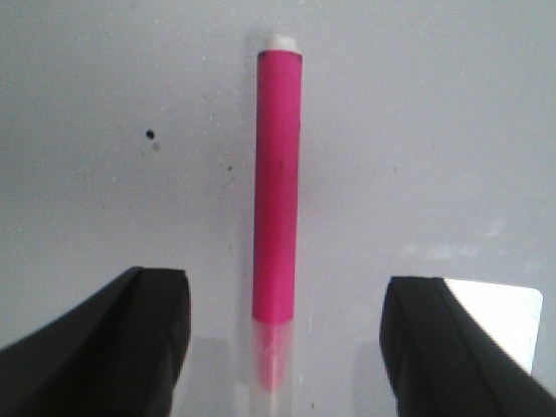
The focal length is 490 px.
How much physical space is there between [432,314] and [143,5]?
15.2cm

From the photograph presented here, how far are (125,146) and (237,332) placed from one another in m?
0.08

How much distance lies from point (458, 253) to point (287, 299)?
6.8 cm

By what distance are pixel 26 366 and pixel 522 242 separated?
6.76 inches

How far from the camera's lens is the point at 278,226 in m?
0.18

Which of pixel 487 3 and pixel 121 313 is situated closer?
pixel 121 313

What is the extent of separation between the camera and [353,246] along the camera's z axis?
18.9 cm

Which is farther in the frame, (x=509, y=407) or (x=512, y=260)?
(x=512, y=260)

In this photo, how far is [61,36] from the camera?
18.5 cm

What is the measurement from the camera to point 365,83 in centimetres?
18.3

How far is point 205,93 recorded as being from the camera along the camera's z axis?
0.18 meters

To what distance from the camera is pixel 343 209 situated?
18.7 cm

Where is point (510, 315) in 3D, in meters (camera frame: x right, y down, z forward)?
(0.089, 0.041, 0.189)

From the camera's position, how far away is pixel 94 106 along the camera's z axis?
0.19 meters

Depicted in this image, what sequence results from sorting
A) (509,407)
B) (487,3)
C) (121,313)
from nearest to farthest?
(509,407) < (121,313) < (487,3)

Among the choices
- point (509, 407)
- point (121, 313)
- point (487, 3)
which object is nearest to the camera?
point (509, 407)

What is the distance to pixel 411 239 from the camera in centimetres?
18.8

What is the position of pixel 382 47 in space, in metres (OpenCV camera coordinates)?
(0.039, -0.060, 0.181)

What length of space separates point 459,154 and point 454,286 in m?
0.05

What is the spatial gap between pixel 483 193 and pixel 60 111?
0.16 metres

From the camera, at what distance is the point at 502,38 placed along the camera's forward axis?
0.590 feet

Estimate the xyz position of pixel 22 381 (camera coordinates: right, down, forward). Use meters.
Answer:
(-0.035, 0.024, 0.070)
